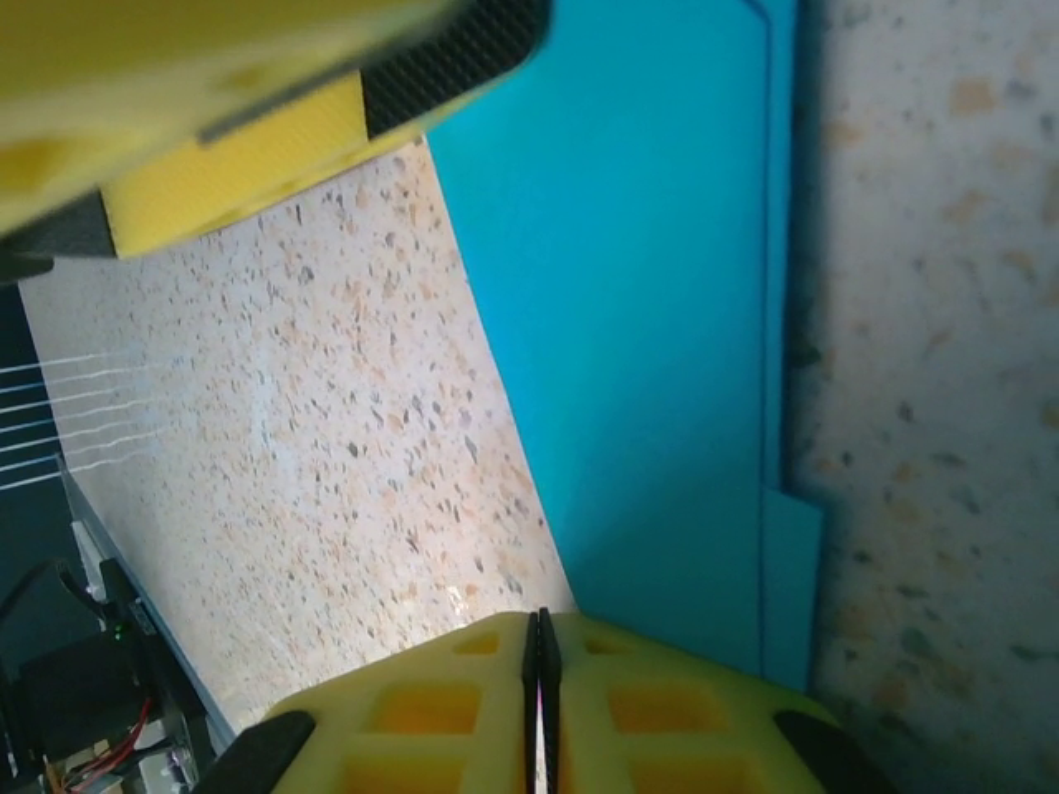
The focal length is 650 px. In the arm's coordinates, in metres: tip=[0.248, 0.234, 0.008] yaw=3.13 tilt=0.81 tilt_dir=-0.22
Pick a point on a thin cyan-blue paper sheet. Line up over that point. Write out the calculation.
Thin cyan-blue paper sheet: at (616, 177)
Going straight down, the gripper lands at: (563, 630)
Error right in the image ≈ 0.010 m
Error up in the image ≈ 0.063 m
Image right, in the arm's axes = (cos(yaw), sin(yaw)) = (cos(3.13), sin(3.13)) = (-1.000, 0.012)
Image up, in the arm's axes = (-sin(yaw), cos(yaw)) = (-0.012, -1.000)
Move = error right × image right + error up × image up = 0.010 × (-1.000, 0.012) + 0.063 × (-0.012, -1.000) = (-0.011, -0.063) m
New position = tip + move = (0.248, 0.234) + (-0.011, -0.063) = (0.237, 0.171) m
Distance to move = √((-0.011)² + (-0.063)²) = 0.064 m
Lined up before the move (within 0.02 m)? 0.064 ≥ 0.02, so no
